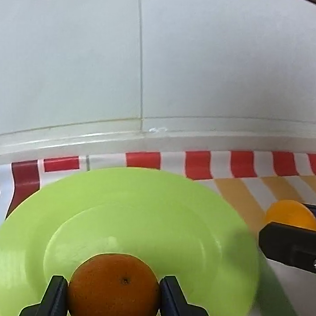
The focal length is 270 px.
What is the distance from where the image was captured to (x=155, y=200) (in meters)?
0.268

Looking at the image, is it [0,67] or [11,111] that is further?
[11,111]

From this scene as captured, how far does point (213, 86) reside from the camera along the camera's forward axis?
0.326 m

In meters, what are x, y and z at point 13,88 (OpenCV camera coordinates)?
(-0.153, -0.083, 0.266)

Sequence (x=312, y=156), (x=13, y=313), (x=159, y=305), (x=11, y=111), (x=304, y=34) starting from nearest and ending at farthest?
(x=159, y=305), (x=13, y=313), (x=11, y=111), (x=304, y=34), (x=312, y=156)

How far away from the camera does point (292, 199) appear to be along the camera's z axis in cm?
30.7

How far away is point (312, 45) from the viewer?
32.3 centimetres

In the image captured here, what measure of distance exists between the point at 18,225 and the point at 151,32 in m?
0.237

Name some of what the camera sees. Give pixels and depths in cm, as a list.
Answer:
- bench [272,311]: 17.2 cm
- green plate [187,231]: 23.8 cm

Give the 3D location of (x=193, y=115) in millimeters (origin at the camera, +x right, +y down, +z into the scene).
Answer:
(44, -54, 339)

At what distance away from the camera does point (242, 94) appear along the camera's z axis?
340 millimetres

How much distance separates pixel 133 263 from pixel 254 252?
0.133 meters

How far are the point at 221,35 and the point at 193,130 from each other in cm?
12.6

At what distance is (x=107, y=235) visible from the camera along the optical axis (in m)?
0.226

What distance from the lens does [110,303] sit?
0.302 ft

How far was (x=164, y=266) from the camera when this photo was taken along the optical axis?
0.202 m

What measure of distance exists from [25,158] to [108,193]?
110mm

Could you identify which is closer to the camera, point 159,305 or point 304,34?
point 159,305
